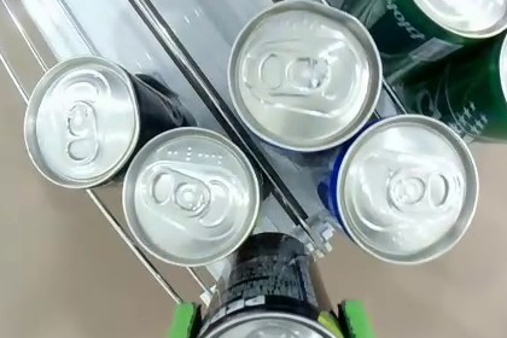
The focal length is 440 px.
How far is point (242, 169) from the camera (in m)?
0.16
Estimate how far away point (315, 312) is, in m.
0.12
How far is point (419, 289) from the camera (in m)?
0.29
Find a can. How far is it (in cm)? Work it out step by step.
Location: (303, 66)
Opposite edges: (229, 58), (378, 95)
Size in the image = √((378 - 229)² + (95 - 58)²) = 154 px
True size ≈ 5.1 cm
Depth = focal length · true size / size in the image = 440 · 5.1 / 154 = 14.6 cm
